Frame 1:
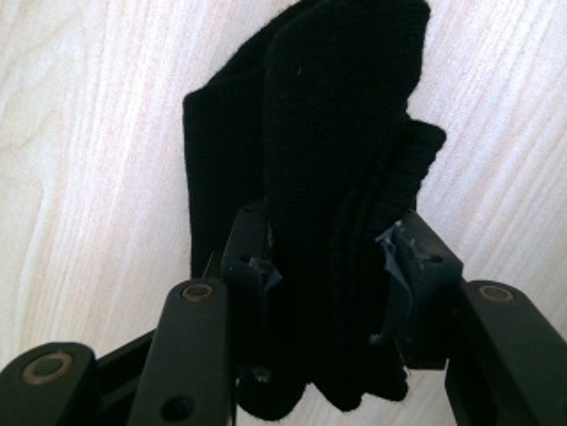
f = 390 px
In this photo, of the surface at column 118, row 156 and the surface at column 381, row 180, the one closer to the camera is the surface at column 381, row 180.
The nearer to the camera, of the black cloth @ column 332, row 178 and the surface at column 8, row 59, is the black cloth @ column 332, row 178.
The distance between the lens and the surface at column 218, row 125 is 12 cm.
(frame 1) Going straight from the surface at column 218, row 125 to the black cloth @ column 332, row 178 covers 5 cm.
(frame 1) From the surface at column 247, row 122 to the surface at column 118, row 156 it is 7 cm.
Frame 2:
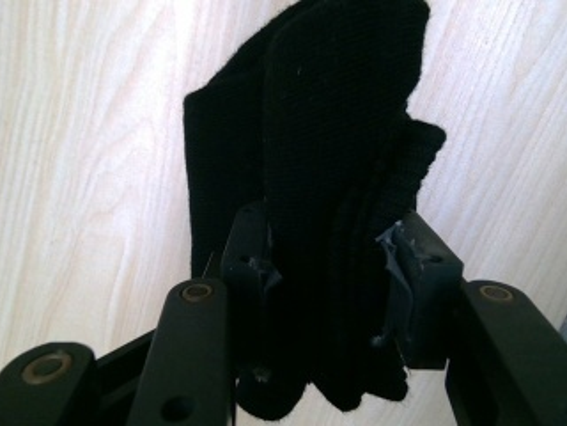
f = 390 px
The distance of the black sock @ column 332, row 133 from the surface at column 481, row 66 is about 14 cm.
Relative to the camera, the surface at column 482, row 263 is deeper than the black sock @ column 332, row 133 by 11 cm.
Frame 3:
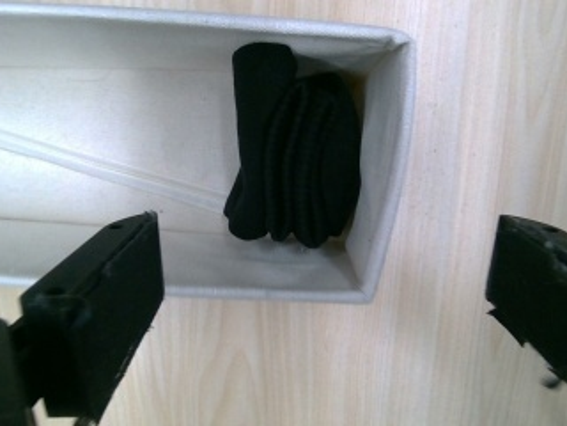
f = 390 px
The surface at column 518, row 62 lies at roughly 23 cm from the camera.
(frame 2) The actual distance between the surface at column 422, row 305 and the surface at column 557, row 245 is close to 15 cm.
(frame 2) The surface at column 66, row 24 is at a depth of 21 cm.
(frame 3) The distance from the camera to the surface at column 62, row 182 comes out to 25 cm.
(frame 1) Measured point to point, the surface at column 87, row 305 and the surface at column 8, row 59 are 11 cm apart.
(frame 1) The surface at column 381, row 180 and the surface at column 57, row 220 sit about 15 cm from each other.
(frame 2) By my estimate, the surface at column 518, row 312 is 7 cm from the camera.
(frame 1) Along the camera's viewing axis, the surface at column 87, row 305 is 17 cm out.
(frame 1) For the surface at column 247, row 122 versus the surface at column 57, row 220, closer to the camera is the surface at column 247, row 122.
